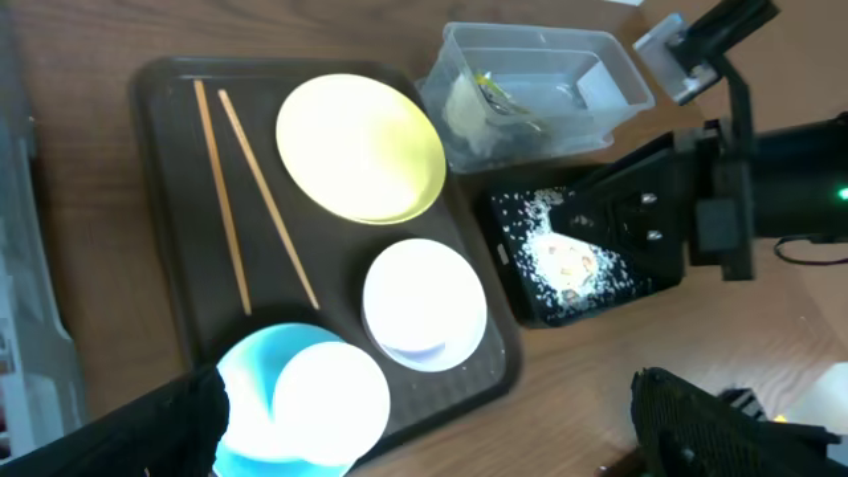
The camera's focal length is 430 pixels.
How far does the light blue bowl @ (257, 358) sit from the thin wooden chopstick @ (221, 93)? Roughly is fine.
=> 27cm
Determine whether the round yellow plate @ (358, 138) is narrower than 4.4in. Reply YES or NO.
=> NO
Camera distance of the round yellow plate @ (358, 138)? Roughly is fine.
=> 47cm
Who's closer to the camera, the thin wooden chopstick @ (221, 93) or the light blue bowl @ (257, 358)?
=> The light blue bowl
